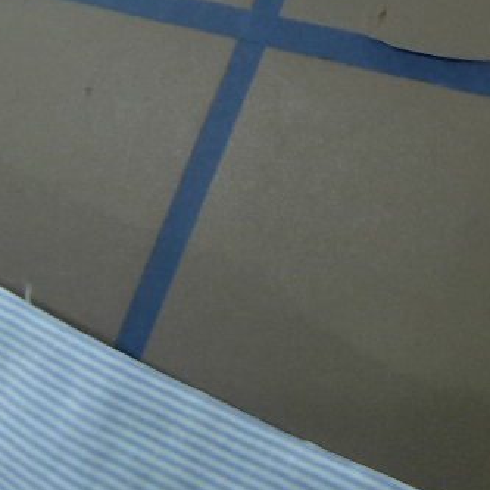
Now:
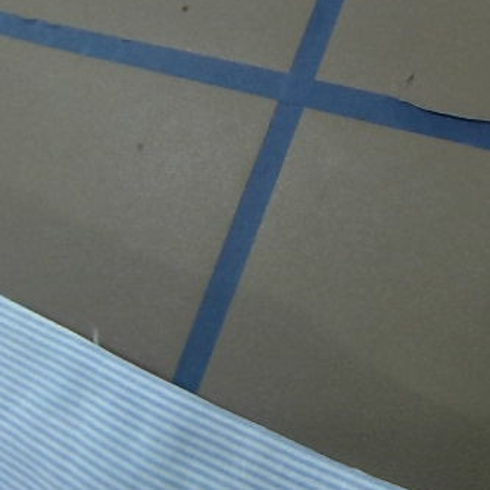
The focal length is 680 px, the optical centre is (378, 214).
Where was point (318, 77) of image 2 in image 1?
[282, 13]
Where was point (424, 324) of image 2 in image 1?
[389, 284]
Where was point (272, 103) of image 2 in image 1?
[232, 42]
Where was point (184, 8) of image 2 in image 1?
out of view
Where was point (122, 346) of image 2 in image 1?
[63, 306]
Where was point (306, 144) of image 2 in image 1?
[267, 87]
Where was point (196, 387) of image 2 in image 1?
[139, 352]
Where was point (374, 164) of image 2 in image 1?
[340, 108]
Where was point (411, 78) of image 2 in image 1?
[383, 14]
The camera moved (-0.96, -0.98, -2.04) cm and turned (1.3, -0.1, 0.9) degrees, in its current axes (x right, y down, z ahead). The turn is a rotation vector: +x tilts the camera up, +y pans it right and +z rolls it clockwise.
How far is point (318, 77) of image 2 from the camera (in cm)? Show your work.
In image 1: (282, 13)
Lens distortion: small
Without the rotation = (282, 13) rotated by (-1.3, 0.1, -0.9) degrees = (281, 31)
Disparity in y = 31 − 77 = -46 px
Pixels from centre = 31 − 214 = -183 px
Depth = (focal length × move down − pixels from centre × move ahead) / disparity = (680 × (-0.98) − (-183) × (-2.04)) / (-46) = (-666.4 − 373.32) / (-46) = -1039.72 / (-46) = 22.6 cm
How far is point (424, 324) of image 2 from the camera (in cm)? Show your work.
In image 1: (389, 284)
Lens distortion: small
Without the rotation = (389, 284) rotated by (-1.3, 0.1, -0.9) degrees = (391, 299)
Disparity in x = 391 − 424 = -33 px
Pixels from centre = 391 − 378 = 13 px
Depth = (focal length × move right − pixels from centre × move ahead) / disparity = (680 × (-0.96) − 13 × (-2.04)) / (-33) = (-652.8 − (-26.52)) / (-33) = -626.28 / (-33) = 19.0 cm
